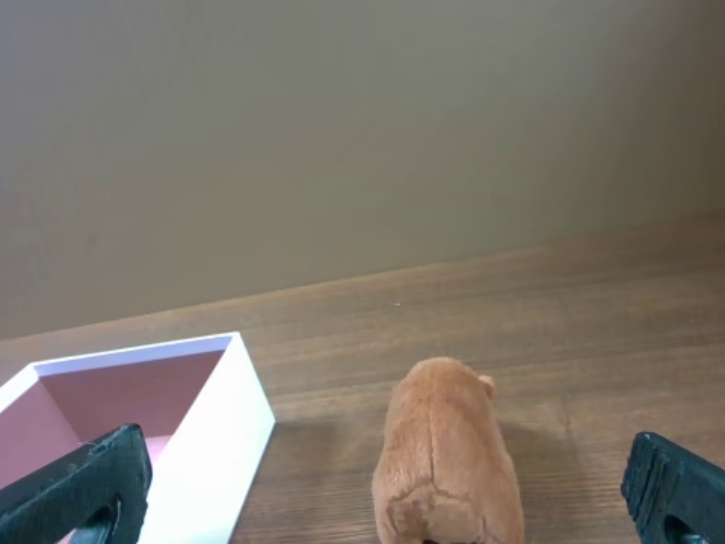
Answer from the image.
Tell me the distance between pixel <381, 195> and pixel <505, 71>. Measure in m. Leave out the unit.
0.196
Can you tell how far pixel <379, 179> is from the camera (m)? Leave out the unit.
0.585
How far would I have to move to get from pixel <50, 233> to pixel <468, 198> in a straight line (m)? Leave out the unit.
0.540
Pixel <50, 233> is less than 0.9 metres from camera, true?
Yes
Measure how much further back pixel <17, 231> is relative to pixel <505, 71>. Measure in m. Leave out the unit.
0.148
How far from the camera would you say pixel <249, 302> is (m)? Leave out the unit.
0.655
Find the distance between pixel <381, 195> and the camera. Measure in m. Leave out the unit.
0.594
